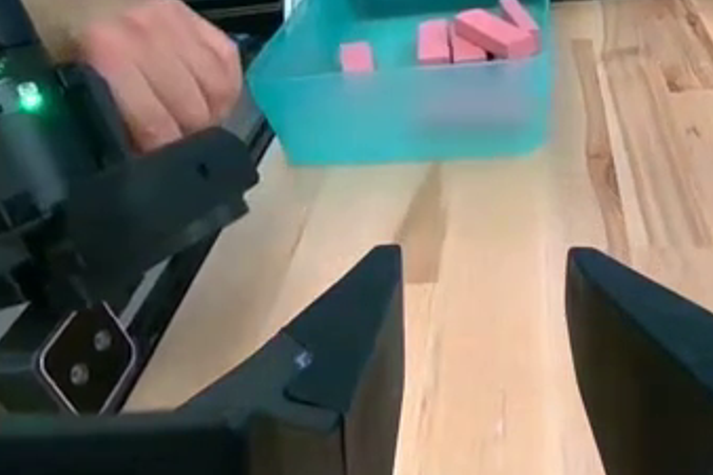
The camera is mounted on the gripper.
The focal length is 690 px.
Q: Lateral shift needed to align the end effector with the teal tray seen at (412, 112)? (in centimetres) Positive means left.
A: 2.6
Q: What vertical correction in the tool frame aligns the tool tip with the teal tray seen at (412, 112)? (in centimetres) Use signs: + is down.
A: 6.3
